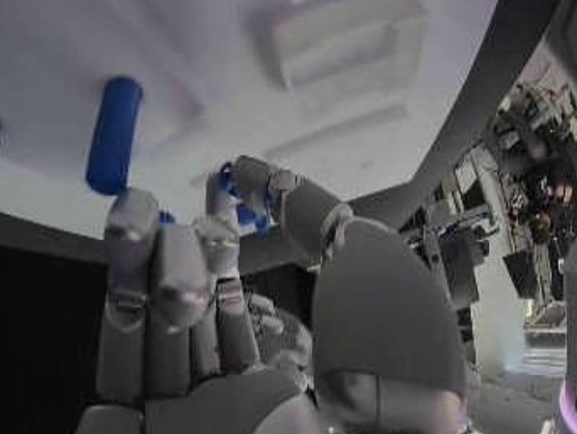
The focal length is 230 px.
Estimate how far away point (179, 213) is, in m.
0.23
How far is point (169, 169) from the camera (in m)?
0.16
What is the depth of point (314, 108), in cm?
11.3
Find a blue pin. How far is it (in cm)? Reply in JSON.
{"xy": [117, 137], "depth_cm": 6.9}
